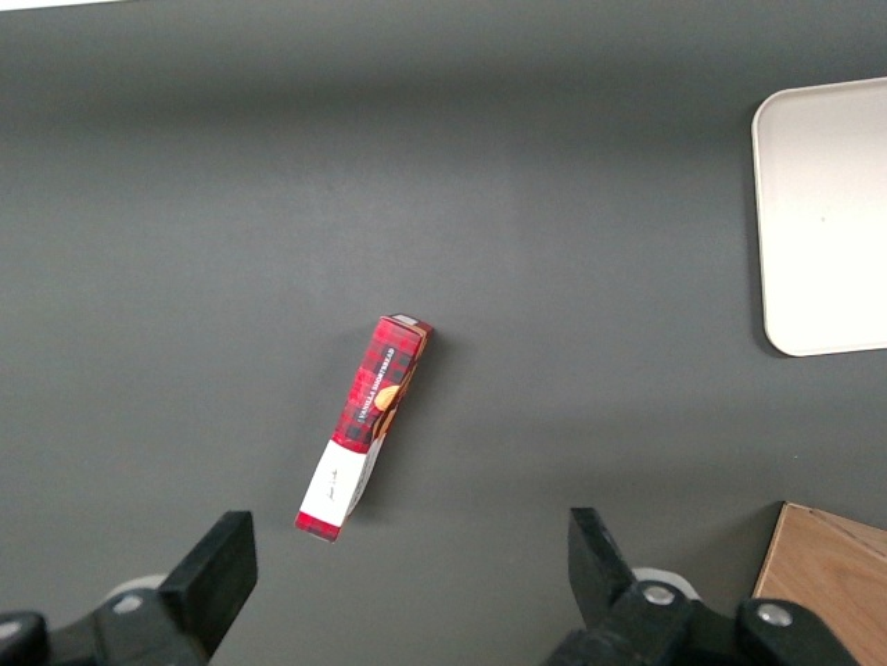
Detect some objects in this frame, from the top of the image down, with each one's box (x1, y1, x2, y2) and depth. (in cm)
- white plastic tray: [753, 78, 887, 357], 53.4 cm
- red and white box: [295, 314, 432, 543], 47.7 cm
- brown wooden block: [754, 504, 887, 666], 48.2 cm

